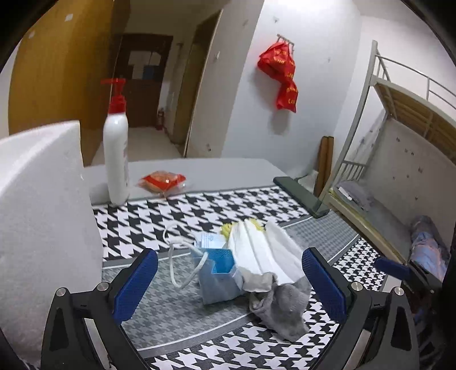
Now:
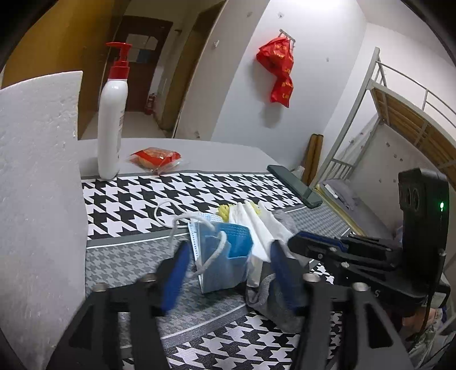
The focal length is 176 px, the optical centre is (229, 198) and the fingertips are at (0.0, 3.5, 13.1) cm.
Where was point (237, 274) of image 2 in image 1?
[229, 288]
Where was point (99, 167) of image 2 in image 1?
[110, 194]
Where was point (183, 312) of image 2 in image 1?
[186, 323]
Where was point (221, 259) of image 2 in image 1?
[208, 275]
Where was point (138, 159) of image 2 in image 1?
[146, 184]
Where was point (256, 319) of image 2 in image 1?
[252, 330]
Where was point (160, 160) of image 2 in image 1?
[166, 184]
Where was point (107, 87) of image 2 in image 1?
[107, 122]
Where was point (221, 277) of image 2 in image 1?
[217, 290]
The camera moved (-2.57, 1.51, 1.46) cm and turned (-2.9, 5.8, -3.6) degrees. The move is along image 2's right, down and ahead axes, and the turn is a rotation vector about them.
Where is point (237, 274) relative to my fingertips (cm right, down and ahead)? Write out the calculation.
Same point in image 1: (229, 288)
Lens distortion: small
Corrected for the turn = (229, 288) rotated by (2.9, -5.8, 3.6) degrees = (206, 277)
Shift in x = 206 - 237 = -31 px
Pixels from centre = 206 - 229 = -23 px
Depth = (focal length * move right - pixels from centre * move ahead) / shift = (176 * (-2.57) - (-23) * 1.46) / (-31) = (-452.32 - (-33.58)) / (-31) = -418.74 / (-31) = 13.5 cm
Right of the camera: about 0.6 cm
Down from the camera: about 6.3 cm
From the fingertips = (right, down, depth) - fingertips = (0.6, 6.3, 13.5) - (0.0, 3.5, 13.1) = (0.6, 2.8, 0.4) cm
Between the fingers? no
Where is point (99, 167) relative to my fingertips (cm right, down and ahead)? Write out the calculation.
Same point in image 1: (110, 194)
Lens distortion: too large to triangulate
Depth by eye: about 19.9 cm
Right of the camera: about -18.6 cm
Down from the camera: about -4.4 cm
From the fingertips = (right, down, depth) - fingertips = (-18.6, -4.4, 19.9) - (0.0, 3.5, 13.1) = (-18.6, -7.9, 6.8) cm
Between the fingers? no
